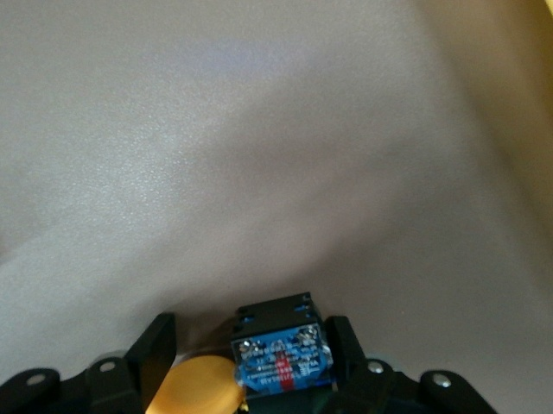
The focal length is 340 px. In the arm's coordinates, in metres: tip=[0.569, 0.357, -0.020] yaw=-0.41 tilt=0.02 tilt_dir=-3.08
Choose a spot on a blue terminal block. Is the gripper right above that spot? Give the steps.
Blue terminal block: pixel (281, 354)
Spot straight below the gripper: (256, 329)
Error right in the image ≈ 0.012 m
Error up in the image ≈ 0.011 m, ignoring height (the point only appears below the landing spot because of the viewpoint)
Image right, in the arm's axes = (cos(yaw), sin(yaw)) = (cos(-0.41), sin(-0.41)) = (0.917, -0.399)
Image up, in the arm's axes = (-sin(yaw), cos(yaw)) = (0.399, 0.917)
Move = error right × image right + error up × image up = 0.012 × (0.917, -0.399) + 0.011 × (0.399, 0.917) = (0.015, 0.005) m
New position = tip + move = (0.569, 0.357) + (0.015, 0.005) = (0.584, 0.362) m
Length of the move = √(0.015² + 0.005²) = 0.016 m
Lined up (within 0.02 m)? 0.016 < 0.02, so yes
